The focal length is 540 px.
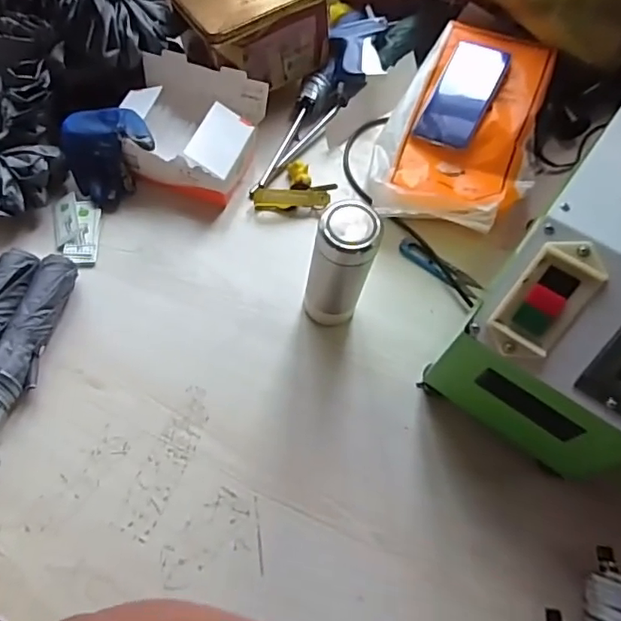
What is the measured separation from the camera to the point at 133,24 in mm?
736

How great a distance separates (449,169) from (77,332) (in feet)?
1.767

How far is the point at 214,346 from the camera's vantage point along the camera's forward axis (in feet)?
2.196

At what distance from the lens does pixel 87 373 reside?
0.643 m

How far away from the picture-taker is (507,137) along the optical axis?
75.7 centimetres

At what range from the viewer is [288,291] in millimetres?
713

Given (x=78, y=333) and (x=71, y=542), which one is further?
(x=78, y=333)

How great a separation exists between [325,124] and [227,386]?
0.423 m

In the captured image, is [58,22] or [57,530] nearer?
[57,530]

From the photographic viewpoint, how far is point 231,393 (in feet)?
2.142

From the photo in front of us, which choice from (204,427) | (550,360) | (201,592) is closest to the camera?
(550,360)

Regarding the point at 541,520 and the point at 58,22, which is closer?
the point at 541,520

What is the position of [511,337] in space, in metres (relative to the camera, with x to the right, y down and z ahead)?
(0.167, 0.021, 0.509)

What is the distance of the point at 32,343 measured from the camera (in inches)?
24.22

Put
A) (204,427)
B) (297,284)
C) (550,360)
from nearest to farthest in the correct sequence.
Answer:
(550,360), (204,427), (297,284)

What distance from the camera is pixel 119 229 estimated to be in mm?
727

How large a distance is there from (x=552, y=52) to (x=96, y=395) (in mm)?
769

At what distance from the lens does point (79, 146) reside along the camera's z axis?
2.278 feet

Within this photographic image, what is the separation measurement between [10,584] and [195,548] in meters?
0.198

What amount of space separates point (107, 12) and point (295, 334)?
20.51 inches

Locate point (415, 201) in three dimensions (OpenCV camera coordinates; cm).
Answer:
(12.9, -14.3, 73.1)

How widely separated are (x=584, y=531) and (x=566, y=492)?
3.7cm

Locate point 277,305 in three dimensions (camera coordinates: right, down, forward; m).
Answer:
(-0.048, -0.007, 0.702)
